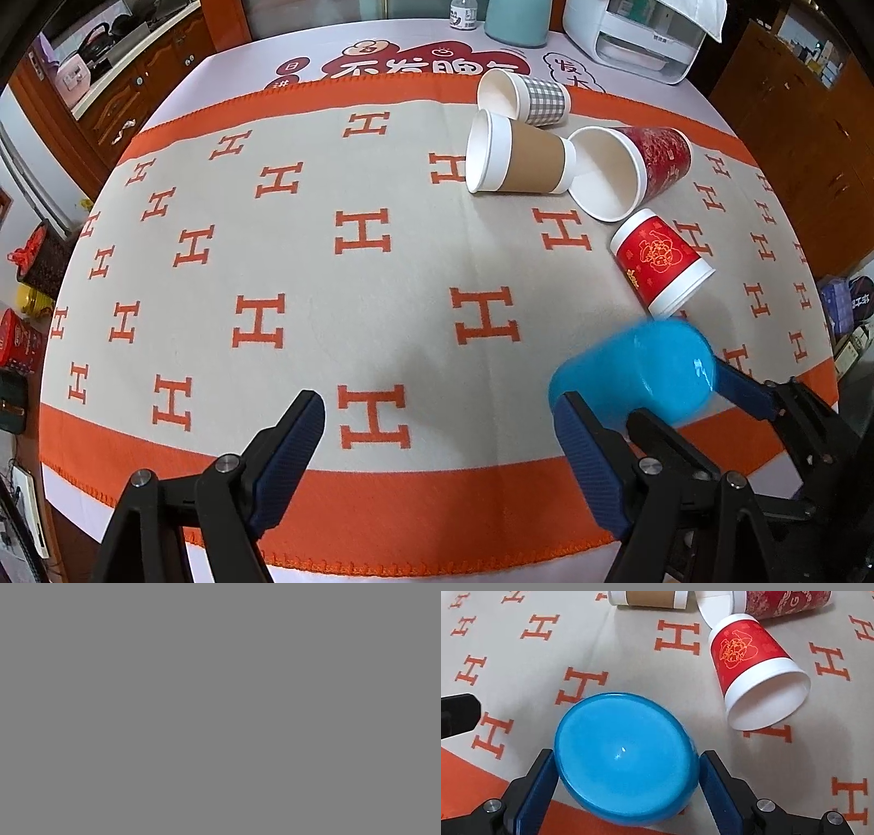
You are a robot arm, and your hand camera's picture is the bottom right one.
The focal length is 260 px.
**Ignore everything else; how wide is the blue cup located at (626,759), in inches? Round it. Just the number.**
3

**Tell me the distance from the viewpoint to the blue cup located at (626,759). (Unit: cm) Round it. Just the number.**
11

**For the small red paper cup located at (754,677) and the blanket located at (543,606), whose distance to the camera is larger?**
blanket

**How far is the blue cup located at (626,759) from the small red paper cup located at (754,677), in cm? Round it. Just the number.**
11

